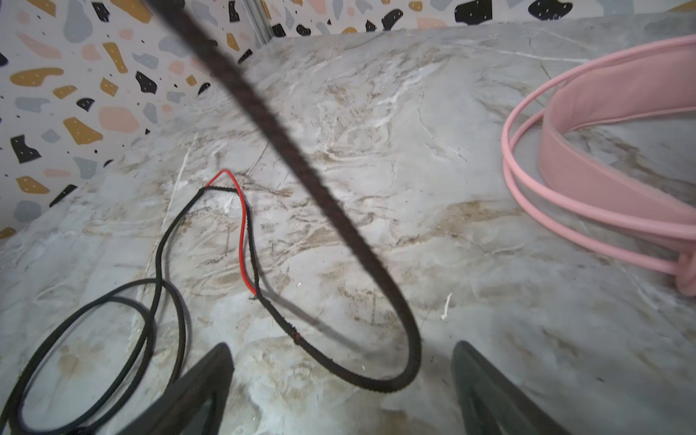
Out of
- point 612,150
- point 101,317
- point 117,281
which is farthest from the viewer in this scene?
point 117,281

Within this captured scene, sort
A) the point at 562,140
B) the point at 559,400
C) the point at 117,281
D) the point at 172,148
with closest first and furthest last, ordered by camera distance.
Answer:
the point at 559,400
the point at 562,140
the point at 117,281
the point at 172,148

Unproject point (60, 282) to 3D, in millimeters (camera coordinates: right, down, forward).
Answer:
(-340, 75, 294)

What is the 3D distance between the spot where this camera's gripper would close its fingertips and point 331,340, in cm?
7.9

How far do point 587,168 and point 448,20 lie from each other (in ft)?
1.342

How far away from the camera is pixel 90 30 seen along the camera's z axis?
45.4cm

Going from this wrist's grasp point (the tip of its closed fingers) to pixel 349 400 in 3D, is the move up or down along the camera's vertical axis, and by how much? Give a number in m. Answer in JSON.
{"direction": "down", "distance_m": 0.052}

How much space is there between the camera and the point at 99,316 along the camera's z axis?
24.3 centimetres

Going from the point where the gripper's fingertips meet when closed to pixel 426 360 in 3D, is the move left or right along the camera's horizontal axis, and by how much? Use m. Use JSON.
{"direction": "right", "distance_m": 0.051}

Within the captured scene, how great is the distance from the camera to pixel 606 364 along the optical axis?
0.123m

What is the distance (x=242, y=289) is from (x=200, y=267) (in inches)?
2.44

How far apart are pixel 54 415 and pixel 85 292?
0.116 meters

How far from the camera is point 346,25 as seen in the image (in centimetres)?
53.6

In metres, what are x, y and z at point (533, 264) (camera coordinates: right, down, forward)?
(0.124, 0.030, 0.159)

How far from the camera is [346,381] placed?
151mm

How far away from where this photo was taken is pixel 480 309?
0.152m

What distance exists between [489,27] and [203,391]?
0.491 m

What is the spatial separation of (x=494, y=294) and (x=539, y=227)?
6.0 cm

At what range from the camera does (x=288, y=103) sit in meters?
0.396

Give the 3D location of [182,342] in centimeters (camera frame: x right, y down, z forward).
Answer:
(-12.9, 9.6, 19.6)

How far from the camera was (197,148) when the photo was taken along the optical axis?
0.397 m

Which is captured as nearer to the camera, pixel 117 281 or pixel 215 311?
pixel 215 311

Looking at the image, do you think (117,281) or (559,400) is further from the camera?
(117,281)

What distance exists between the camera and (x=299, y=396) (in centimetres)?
15.4

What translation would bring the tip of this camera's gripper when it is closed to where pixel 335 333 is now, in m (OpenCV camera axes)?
(-0.004, 0.026, 0.075)

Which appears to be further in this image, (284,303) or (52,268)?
(52,268)

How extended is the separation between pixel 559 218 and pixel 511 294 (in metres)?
0.067
